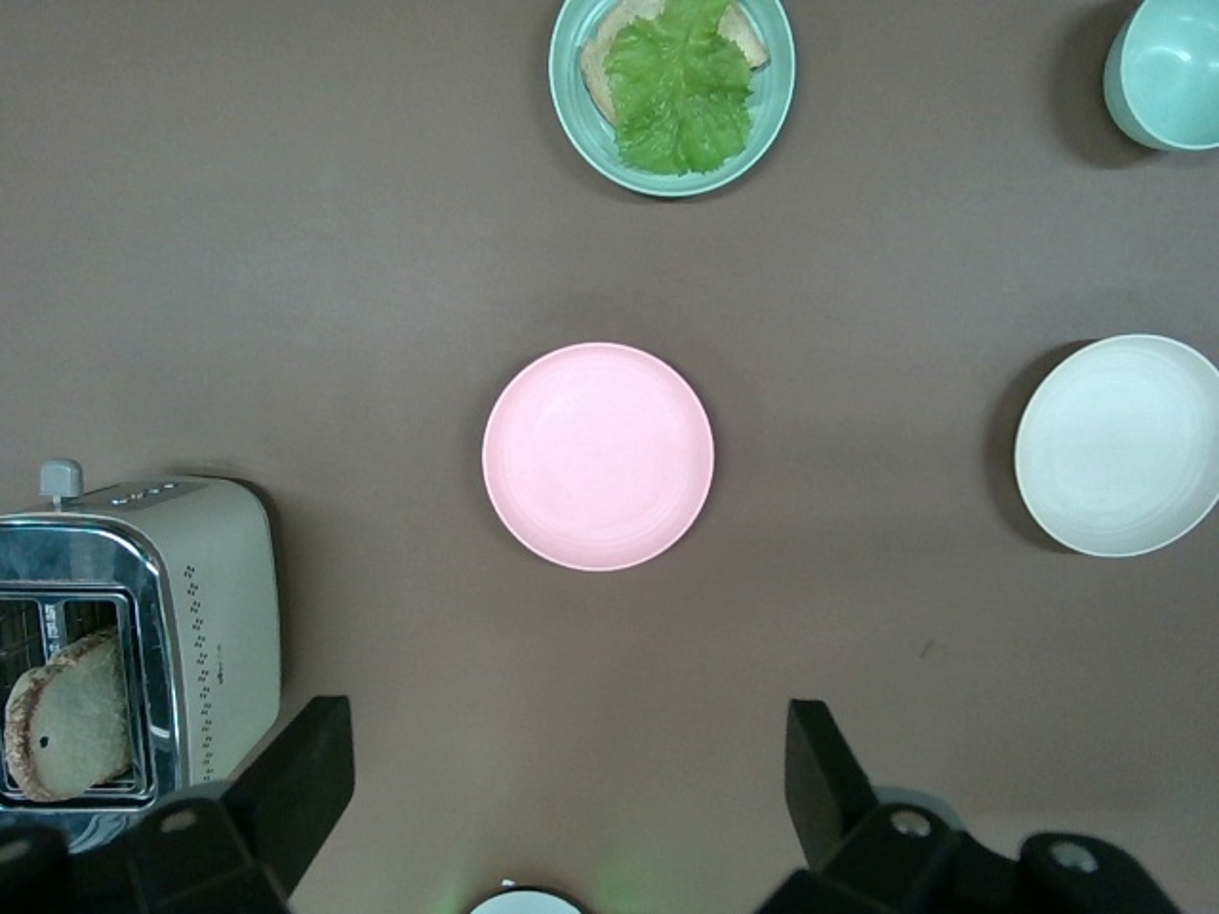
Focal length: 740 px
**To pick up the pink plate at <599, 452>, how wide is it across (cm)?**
19.7 cm

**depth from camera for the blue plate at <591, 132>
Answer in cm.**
60.3 cm

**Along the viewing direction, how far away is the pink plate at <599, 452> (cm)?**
64.7 cm

